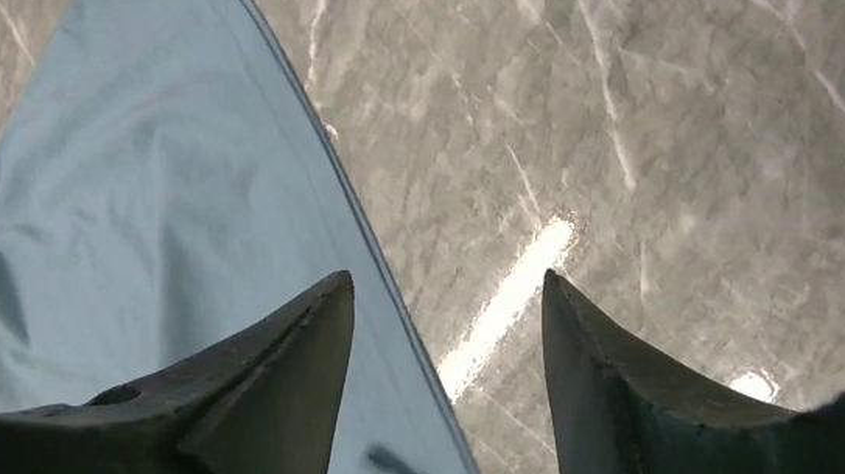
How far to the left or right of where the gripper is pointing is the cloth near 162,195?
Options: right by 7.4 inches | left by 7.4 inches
left by 7.4 inches
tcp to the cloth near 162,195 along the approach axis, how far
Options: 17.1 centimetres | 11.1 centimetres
17.1 centimetres
